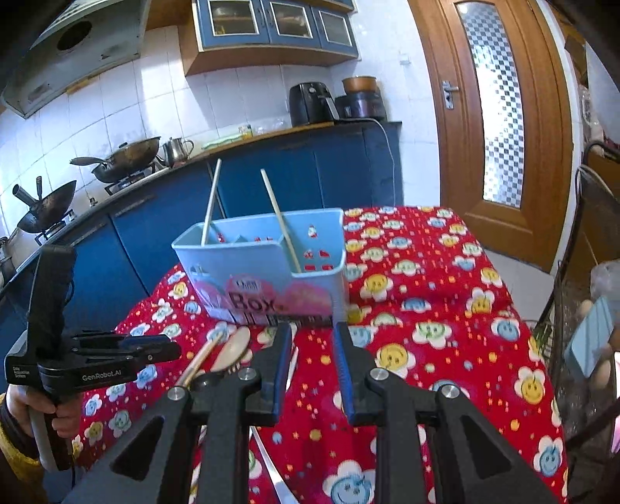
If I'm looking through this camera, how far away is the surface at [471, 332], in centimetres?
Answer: 18.9 cm
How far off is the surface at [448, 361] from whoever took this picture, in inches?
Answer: 6.8 in
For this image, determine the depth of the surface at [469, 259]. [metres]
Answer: 0.286 m
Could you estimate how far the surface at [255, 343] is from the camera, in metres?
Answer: 0.244 m
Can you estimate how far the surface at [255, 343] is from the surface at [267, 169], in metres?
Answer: 0.775 m
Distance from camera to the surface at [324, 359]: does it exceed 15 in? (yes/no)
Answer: no
